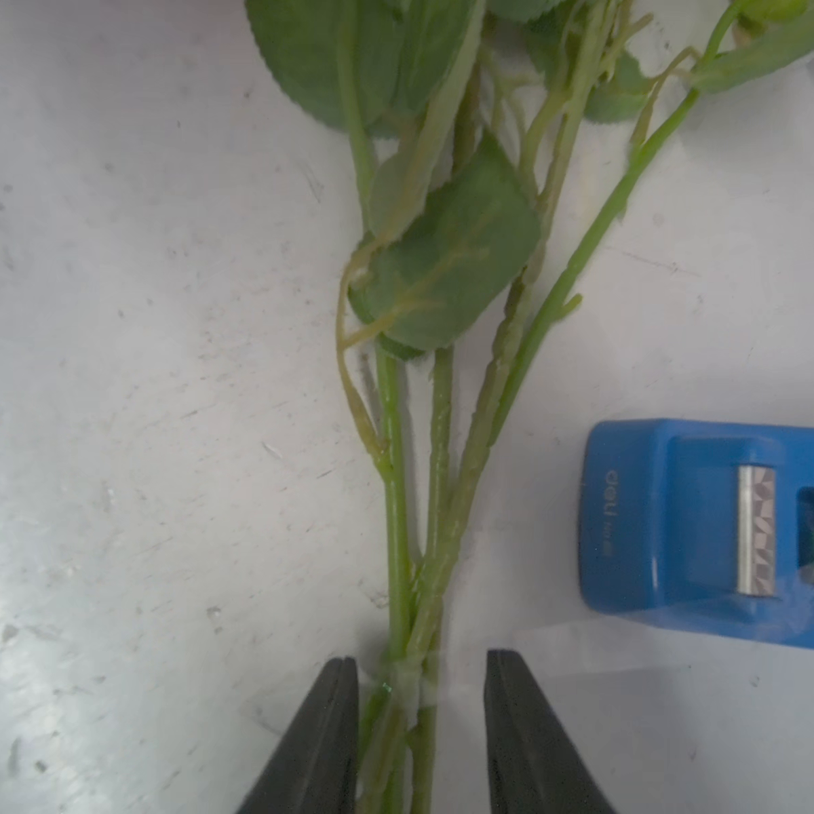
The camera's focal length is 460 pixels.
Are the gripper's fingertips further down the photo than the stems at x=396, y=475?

yes

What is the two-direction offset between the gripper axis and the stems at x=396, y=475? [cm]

right: 0.1 centimetres and up: 2.7 centimetres

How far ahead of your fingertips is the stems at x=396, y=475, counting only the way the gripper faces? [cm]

3.0 centimetres

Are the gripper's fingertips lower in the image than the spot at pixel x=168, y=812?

no

